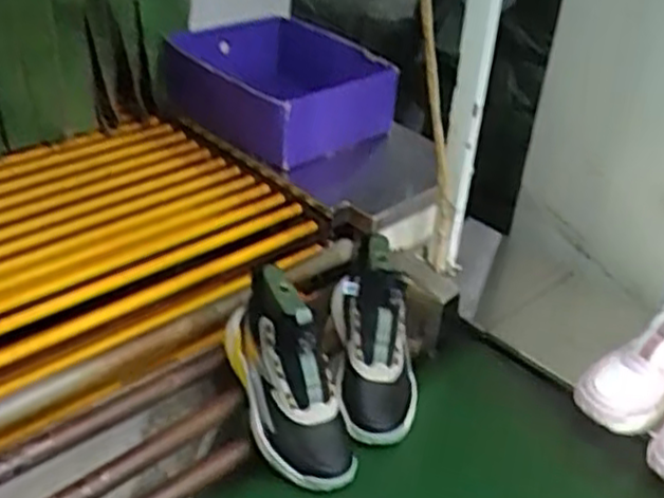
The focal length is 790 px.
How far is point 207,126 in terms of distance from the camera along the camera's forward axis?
1.265 m

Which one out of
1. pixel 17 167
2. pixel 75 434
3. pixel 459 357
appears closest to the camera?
pixel 75 434

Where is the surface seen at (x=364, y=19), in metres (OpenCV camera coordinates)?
(0.102, -0.717, 2.496)

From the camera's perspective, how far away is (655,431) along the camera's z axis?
905mm

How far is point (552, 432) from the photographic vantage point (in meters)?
0.923

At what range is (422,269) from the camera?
1.158 metres

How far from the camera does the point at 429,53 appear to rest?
1109 mm

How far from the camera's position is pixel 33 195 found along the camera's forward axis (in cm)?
119.2

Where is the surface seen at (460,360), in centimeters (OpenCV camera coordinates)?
(17.3, 15.0, 106.2)

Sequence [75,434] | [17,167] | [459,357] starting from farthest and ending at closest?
[17,167], [459,357], [75,434]

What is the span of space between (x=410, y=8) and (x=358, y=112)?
4.050 ft

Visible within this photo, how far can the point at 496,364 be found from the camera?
1.041m

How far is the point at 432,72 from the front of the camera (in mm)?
1119

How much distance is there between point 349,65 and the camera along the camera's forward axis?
1.294 meters

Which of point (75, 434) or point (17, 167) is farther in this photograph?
point (17, 167)

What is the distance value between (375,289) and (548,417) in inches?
10.20

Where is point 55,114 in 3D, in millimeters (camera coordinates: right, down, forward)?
(-416, -202, 1226)

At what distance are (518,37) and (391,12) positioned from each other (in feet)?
1.632

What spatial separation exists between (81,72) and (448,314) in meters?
0.667

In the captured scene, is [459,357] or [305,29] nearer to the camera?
[459,357]

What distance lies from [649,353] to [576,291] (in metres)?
0.248

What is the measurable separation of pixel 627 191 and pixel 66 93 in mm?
938

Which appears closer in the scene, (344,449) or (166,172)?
(344,449)
